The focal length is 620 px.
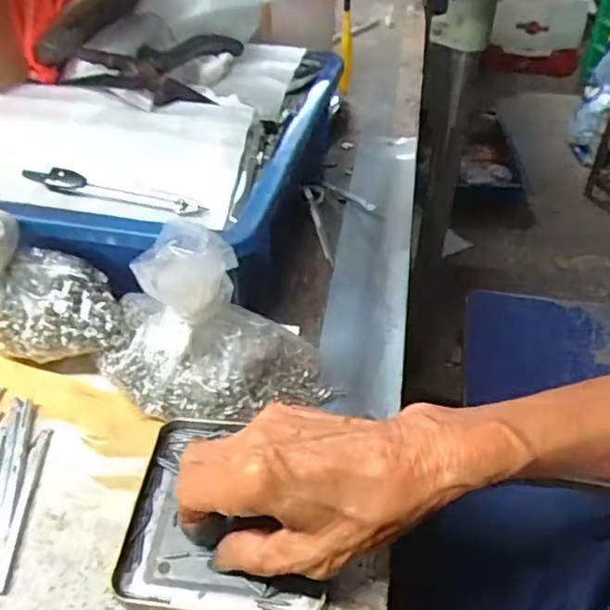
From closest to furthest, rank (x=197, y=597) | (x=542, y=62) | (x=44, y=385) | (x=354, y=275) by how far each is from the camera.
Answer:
(x=197, y=597)
(x=44, y=385)
(x=354, y=275)
(x=542, y=62)

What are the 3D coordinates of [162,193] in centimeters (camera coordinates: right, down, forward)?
(-8.7, -6.9, 38.0)

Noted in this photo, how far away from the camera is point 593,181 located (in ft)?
5.402

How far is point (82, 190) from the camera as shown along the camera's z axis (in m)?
0.384

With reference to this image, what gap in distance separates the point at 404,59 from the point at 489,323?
55.7 cm

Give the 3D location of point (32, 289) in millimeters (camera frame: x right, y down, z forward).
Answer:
(-159, -9, 360)

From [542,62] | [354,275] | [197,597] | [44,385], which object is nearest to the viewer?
[197,597]

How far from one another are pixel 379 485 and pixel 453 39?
2.077 feet

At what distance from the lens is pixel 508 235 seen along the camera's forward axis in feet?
5.137

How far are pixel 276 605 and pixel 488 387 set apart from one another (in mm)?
847

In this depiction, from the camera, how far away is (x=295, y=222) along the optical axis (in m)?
0.485

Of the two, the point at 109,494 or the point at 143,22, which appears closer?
the point at 109,494

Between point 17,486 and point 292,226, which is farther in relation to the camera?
point 292,226

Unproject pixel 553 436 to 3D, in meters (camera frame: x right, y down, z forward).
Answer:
(0.108, 0.057, 0.268)

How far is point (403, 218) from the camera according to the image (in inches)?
19.38

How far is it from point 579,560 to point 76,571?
0.280m

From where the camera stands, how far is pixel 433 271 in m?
1.357

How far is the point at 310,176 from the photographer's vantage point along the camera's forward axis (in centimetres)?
53.5

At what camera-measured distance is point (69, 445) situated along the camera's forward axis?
34.2 cm

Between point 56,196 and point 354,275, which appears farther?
point 354,275

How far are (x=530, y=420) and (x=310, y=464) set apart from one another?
103mm

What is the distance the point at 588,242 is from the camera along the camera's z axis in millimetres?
1505

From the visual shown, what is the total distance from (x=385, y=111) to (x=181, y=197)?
1.108 ft
